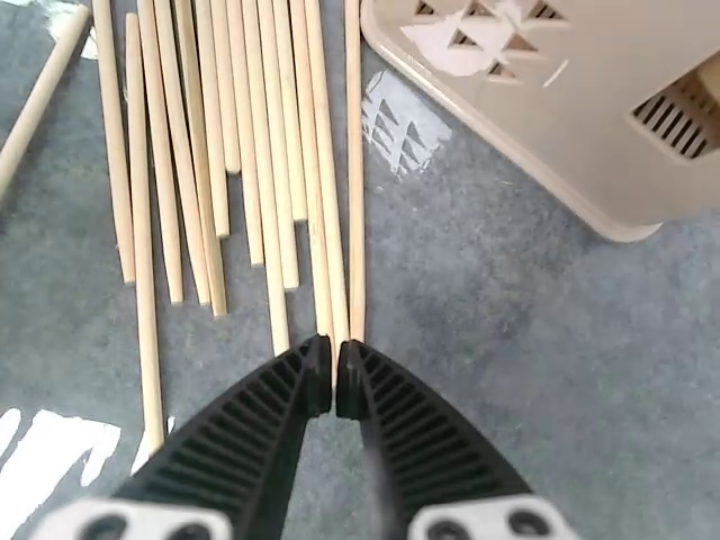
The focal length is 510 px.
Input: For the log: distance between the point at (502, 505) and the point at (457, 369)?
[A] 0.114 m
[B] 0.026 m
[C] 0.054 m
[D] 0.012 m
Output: [A] 0.114 m
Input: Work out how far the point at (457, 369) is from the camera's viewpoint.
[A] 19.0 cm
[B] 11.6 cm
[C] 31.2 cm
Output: [A] 19.0 cm
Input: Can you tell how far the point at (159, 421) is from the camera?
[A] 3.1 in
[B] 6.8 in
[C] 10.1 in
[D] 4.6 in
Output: [B] 6.8 in
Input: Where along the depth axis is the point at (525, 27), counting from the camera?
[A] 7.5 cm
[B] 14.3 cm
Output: [B] 14.3 cm
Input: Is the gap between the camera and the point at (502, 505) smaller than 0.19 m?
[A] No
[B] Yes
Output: [B] Yes
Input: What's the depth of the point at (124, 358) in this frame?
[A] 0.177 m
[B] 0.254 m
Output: [A] 0.177 m
